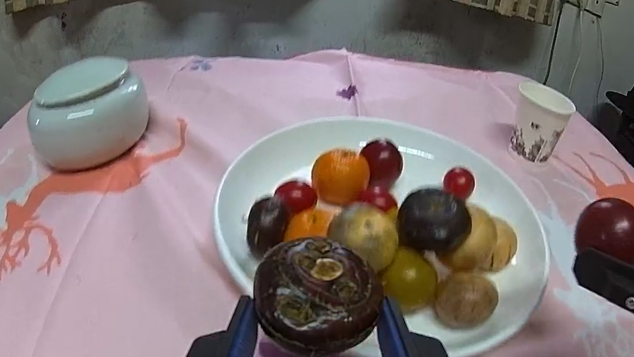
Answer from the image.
width of the dark brown fruit at pixel 319,295 in scene: 1.5 inches.
the pink tablecloth at pixel 74,310 vs the dark brown fruit at pixel 319,295 closest: The dark brown fruit.
